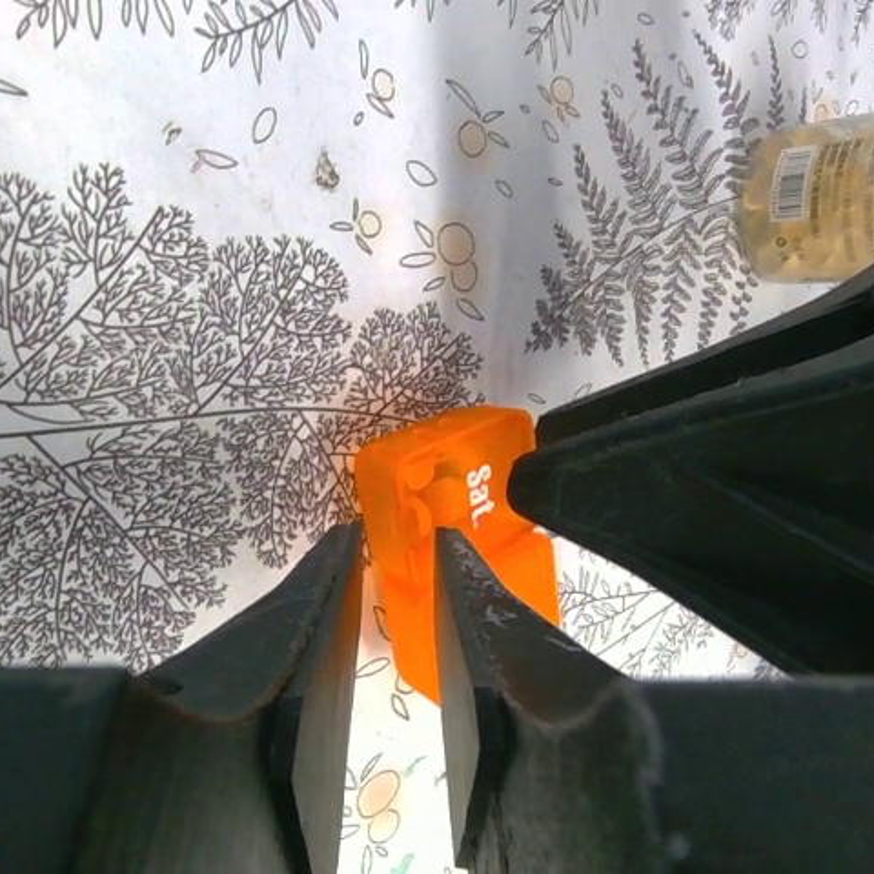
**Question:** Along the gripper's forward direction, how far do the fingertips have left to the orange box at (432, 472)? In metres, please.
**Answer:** The orange box at (432, 472): 0.017m.

